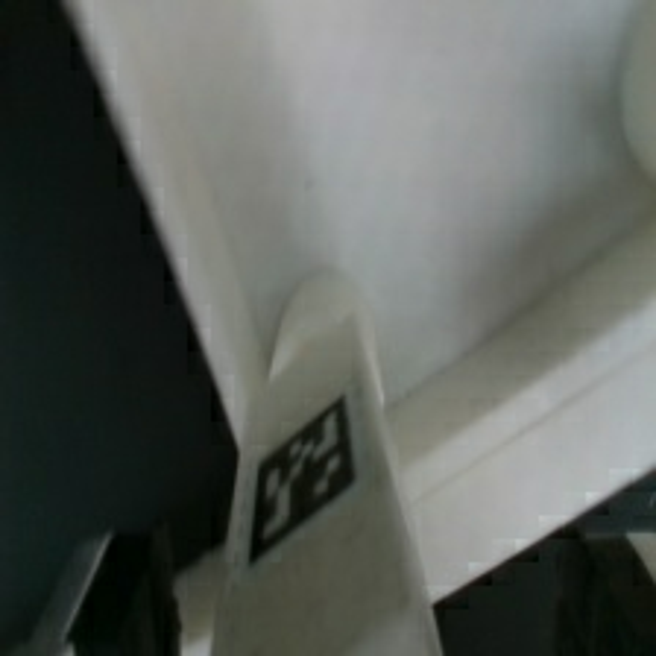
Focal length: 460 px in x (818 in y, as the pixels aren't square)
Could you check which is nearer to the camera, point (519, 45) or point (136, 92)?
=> Point (136, 92)
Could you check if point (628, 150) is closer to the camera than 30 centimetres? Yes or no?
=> Yes
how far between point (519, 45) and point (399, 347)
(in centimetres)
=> 6.3 centimetres
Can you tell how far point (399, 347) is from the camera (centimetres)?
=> 15.5 centimetres
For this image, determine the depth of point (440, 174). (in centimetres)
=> 14.5 centimetres
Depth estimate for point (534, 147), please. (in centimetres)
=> 14.3 centimetres
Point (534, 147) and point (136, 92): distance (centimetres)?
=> 11.5 centimetres
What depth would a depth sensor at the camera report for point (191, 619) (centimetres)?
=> 16.0 centimetres
